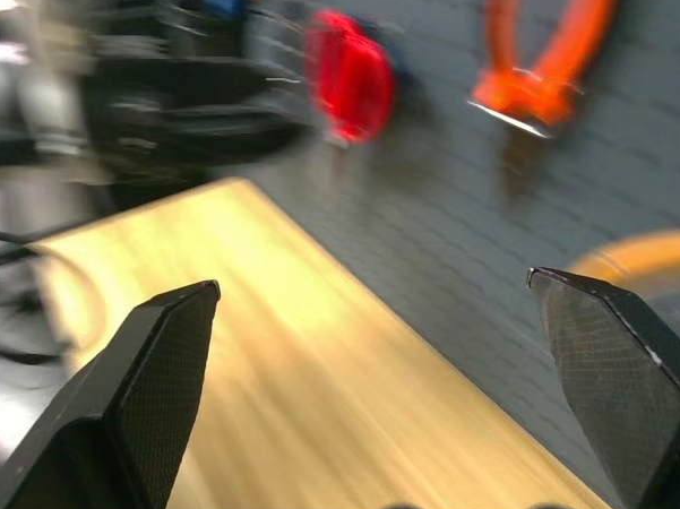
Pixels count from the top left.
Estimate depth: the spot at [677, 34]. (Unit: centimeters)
About 19.2 centimeters
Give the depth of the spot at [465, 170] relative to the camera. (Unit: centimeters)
About 31.1 centimeters
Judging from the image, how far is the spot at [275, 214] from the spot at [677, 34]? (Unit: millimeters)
About 461 millimeters
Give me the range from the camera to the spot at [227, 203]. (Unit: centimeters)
About 61.2 centimeters
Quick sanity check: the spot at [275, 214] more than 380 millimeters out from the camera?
Yes
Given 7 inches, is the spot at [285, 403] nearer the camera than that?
No
